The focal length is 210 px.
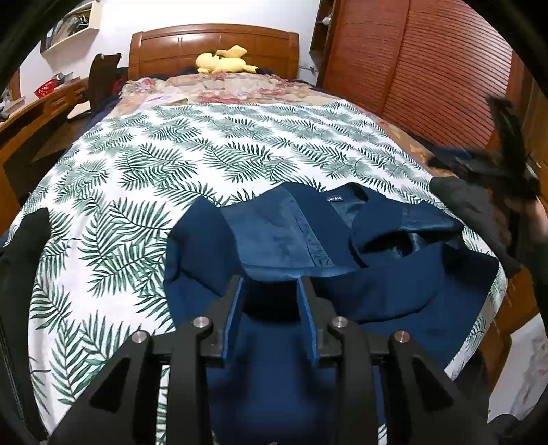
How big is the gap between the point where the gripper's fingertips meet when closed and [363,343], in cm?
7.6

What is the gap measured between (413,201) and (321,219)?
300 millimetres

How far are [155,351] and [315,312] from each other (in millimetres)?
68

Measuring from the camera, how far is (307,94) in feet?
3.50

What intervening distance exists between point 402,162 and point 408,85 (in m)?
0.63

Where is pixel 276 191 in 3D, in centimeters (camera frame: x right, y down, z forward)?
(0.7, -5.6, 32.3)

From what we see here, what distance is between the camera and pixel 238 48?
116.8 centimetres

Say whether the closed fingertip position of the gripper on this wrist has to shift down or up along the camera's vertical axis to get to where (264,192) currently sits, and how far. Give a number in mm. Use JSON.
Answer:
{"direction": "up", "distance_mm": 89}

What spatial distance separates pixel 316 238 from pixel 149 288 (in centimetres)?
21.5

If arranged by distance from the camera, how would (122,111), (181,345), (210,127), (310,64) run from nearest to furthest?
(181,345), (210,127), (122,111), (310,64)

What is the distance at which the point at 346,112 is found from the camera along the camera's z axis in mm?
815

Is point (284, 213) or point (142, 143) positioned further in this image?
point (142, 143)

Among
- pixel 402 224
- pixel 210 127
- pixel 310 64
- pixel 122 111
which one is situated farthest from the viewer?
pixel 310 64

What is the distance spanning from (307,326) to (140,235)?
0.27m

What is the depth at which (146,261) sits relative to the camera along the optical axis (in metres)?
0.23

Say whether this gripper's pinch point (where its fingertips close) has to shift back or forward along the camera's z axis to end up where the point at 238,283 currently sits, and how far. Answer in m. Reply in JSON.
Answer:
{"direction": "back", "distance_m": 0.027}

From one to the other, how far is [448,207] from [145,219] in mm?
686

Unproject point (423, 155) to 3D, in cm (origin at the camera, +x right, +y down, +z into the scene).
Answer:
(56.6, -26.9, 60.8)

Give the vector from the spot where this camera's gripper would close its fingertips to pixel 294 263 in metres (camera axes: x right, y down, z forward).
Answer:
(0.025, 0.006, 0.105)

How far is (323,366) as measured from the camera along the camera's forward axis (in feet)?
0.21

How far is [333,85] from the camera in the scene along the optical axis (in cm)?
131.3

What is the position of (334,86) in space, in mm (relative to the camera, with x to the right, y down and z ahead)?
(480, -1087, 1301)

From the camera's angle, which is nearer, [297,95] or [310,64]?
[297,95]

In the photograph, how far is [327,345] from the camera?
67mm

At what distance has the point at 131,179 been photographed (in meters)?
0.32

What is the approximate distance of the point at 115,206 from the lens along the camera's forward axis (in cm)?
27.2
